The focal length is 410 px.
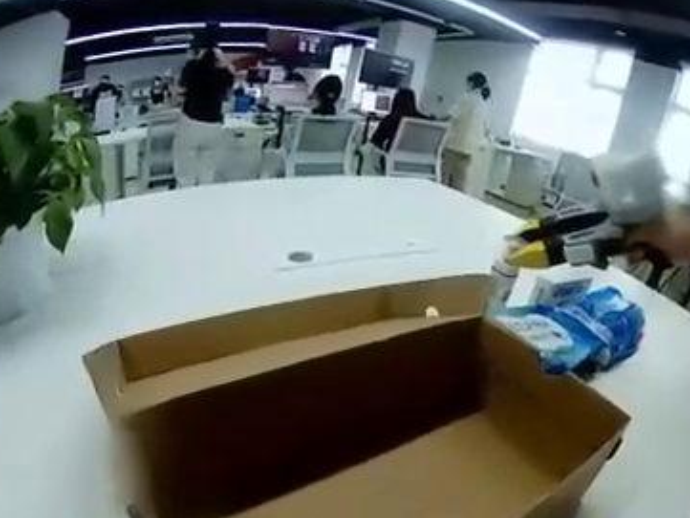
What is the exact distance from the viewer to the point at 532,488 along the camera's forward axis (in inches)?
9.68

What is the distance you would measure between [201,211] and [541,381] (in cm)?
76.9

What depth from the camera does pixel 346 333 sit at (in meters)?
0.420

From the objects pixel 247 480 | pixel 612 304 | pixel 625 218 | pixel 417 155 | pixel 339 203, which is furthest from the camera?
pixel 417 155

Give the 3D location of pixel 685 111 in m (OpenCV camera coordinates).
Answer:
(3.447, -1.921, 3.052)

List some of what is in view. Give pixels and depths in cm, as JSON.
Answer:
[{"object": "brown cardboard shoe box", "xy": [375, 446], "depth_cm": 28.9}, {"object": "soft blue packet", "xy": [580, 325], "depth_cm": 42.9}]

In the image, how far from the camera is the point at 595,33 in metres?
3.705

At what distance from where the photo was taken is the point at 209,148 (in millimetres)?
2680

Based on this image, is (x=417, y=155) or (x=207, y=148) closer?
(x=207, y=148)

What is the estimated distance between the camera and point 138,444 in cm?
19.4

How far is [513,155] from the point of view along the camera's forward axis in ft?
14.383

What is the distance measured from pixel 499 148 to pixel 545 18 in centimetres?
194.0

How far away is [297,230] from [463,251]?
1.023ft

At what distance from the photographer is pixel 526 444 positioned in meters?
0.280

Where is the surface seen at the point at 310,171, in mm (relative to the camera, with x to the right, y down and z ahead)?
(-260, -622, 2808)

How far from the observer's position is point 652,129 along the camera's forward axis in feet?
11.156

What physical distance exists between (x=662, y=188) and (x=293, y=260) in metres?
0.498

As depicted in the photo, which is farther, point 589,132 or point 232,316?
point 589,132
